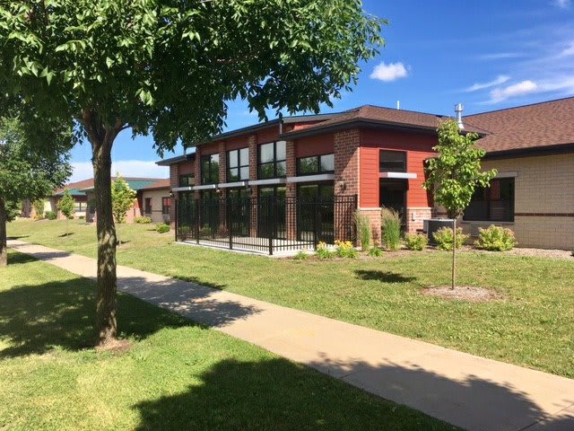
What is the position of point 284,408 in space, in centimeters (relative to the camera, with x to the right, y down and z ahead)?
(-2, 164, 402)

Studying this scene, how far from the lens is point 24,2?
421 centimetres

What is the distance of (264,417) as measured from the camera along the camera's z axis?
12.6 ft

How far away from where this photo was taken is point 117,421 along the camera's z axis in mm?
3830

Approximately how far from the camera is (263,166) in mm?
21047

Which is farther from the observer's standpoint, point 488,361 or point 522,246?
point 522,246

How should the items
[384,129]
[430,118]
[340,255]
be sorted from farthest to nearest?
[430,118], [384,129], [340,255]

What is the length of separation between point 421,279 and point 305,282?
240 centimetres

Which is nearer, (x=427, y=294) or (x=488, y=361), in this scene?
(x=488, y=361)

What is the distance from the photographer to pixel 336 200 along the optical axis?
53.4 ft

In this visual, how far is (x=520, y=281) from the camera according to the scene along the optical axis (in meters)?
8.99

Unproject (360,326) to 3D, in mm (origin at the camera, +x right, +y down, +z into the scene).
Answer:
(1025, 1553, 6598)

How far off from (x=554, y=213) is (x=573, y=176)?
1171 mm

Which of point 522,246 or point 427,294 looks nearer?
point 427,294

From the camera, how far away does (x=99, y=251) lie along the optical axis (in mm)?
5922

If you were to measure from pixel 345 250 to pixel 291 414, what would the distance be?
31.8 feet

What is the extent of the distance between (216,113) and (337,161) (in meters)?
10.5

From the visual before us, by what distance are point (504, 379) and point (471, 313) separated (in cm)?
253

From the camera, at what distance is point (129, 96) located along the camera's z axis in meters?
4.82

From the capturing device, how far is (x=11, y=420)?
12.9ft

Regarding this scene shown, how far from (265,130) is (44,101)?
16.5 meters

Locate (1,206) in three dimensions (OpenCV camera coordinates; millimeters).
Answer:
(-8854, -264, 14586)

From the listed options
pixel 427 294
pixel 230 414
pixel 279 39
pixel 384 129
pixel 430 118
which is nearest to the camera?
pixel 230 414
